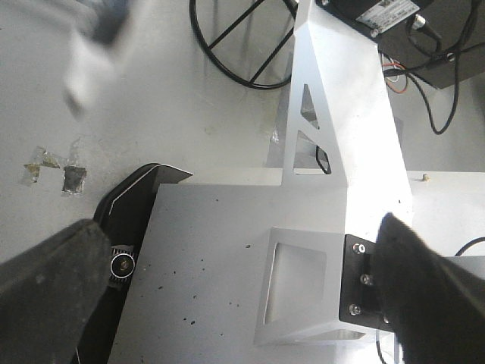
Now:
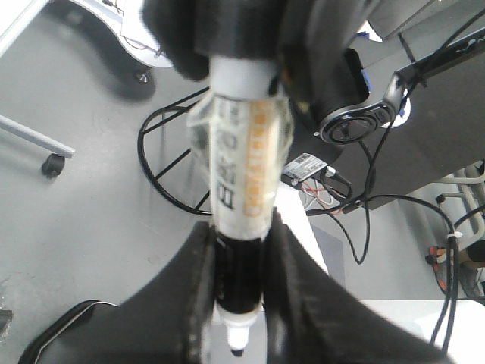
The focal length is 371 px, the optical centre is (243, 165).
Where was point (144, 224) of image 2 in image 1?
[199, 96]
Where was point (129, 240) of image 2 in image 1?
[185, 111]
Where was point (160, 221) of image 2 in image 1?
[215, 93]
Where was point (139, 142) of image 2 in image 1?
[191, 6]
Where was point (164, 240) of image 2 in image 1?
[219, 112]
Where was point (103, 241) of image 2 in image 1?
[161, 110]
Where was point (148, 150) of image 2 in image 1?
[200, 16]
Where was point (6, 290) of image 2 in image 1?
[77, 150]
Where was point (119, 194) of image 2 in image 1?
[173, 64]
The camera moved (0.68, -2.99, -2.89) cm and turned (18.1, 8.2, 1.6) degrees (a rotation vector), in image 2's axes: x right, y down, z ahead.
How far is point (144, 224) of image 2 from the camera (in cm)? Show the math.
Same point in image 1: (199, 96)
Lens distortion: small
Without the rotation = (199, 96) rotated by (-18.1, -8.2, -1.6) degrees = (144, 216)
Parallax in y = 216 - 224 = -8 px, too small to triangulate
Depth: about 118.6 cm
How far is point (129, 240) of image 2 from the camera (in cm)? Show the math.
Same point in image 1: (185, 111)
Lens distortion: small
Without the rotation = (185, 111) rotated by (-18.1, -8.2, -1.6) degrees = (128, 232)
Parallax in y = 232 - 240 = -8 px, too small to triangulate
Depth: about 112.7 cm
